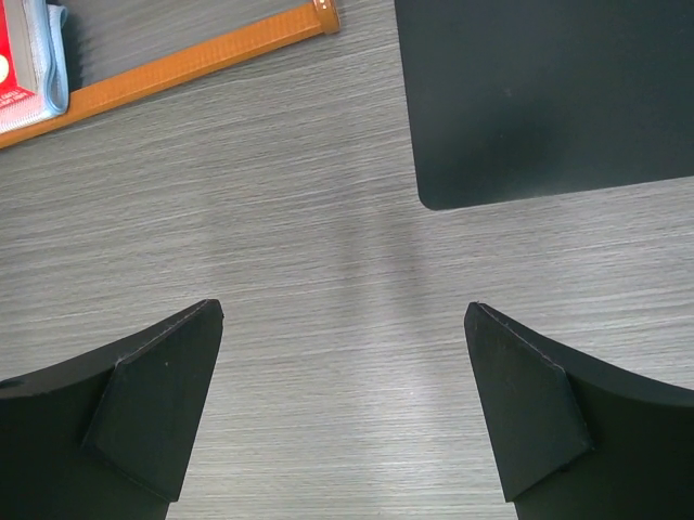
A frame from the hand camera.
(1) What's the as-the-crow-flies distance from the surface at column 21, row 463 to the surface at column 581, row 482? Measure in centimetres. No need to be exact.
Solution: 9 centimetres
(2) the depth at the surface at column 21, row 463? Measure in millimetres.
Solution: 60 millimetres
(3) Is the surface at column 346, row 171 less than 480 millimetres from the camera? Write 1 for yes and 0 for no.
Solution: 1
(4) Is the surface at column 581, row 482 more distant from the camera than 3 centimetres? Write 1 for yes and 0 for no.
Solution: 1
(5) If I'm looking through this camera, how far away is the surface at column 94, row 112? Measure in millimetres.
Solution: 337 millimetres
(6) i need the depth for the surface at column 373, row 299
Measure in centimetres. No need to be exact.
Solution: 31 centimetres
